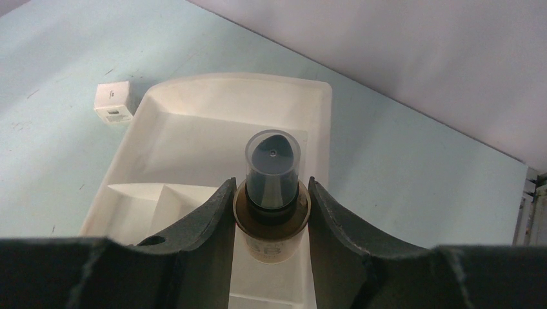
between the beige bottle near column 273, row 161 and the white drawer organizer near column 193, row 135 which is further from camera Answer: the white drawer organizer
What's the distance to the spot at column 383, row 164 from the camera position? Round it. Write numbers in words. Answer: nineteen inches
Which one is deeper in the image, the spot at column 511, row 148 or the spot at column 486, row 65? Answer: the spot at column 511, row 148
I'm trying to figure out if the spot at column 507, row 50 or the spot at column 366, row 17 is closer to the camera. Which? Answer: the spot at column 507, row 50
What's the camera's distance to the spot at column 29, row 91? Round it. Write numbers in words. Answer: twenty-one inches
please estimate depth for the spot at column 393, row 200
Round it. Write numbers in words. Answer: eighteen inches
